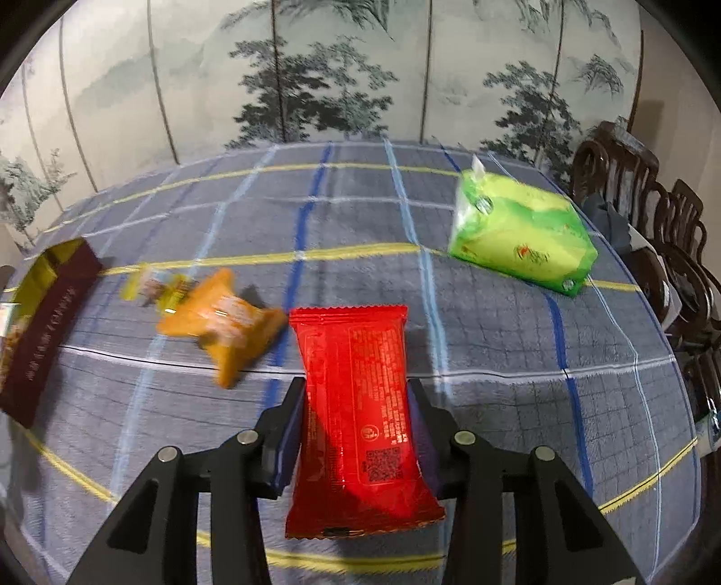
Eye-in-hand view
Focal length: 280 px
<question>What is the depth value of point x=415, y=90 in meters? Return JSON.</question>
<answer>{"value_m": 0.705}</answer>
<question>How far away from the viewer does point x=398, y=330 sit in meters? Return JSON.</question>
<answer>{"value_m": 0.131}</answer>
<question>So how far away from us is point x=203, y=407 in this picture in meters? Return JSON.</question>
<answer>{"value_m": 0.148}</answer>
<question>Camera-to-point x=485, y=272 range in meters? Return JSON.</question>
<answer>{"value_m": 0.206}</answer>
